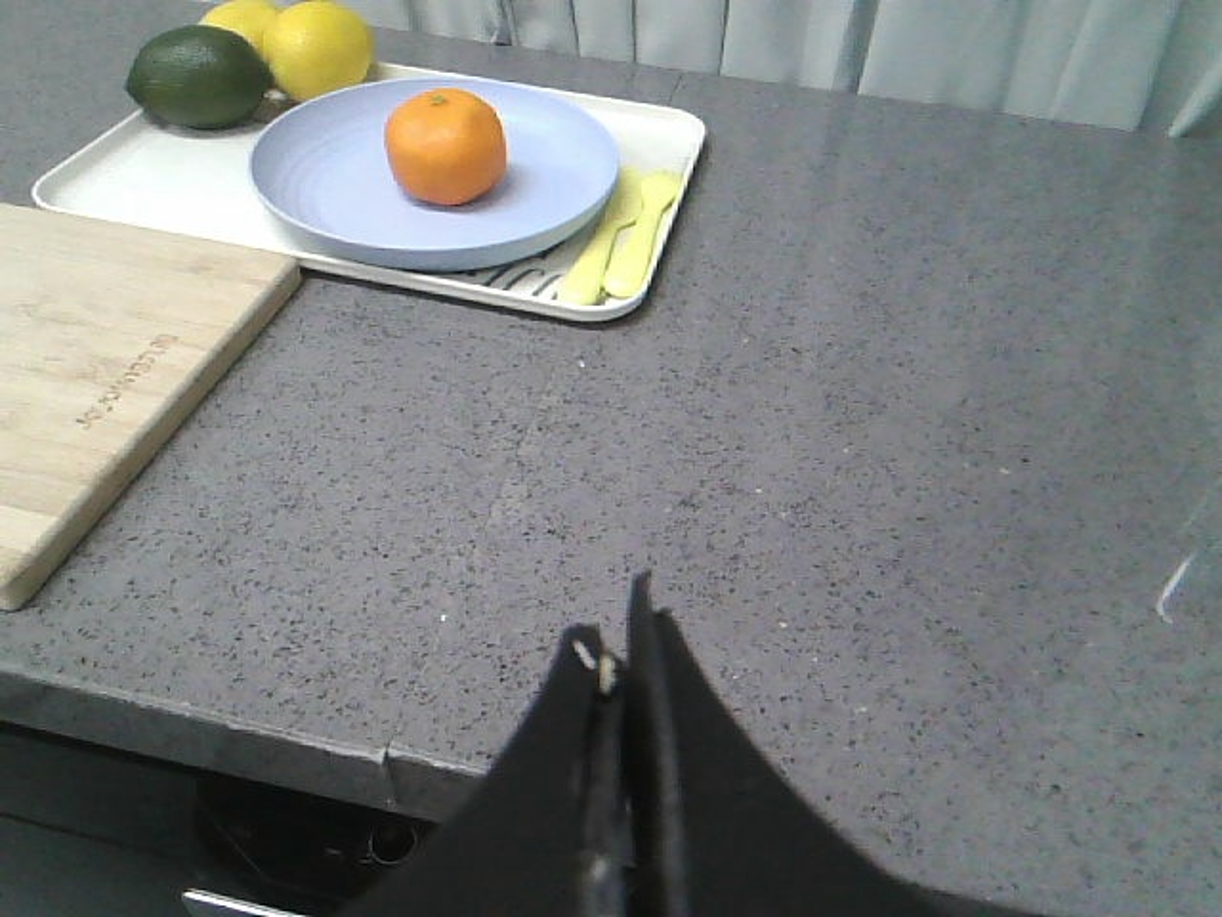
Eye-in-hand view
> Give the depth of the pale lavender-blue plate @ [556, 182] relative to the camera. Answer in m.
0.612
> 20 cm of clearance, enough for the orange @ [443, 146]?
yes
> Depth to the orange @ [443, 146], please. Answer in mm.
547
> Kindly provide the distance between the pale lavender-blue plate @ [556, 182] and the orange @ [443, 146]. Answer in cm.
9.0
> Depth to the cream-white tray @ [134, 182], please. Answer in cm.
59.8
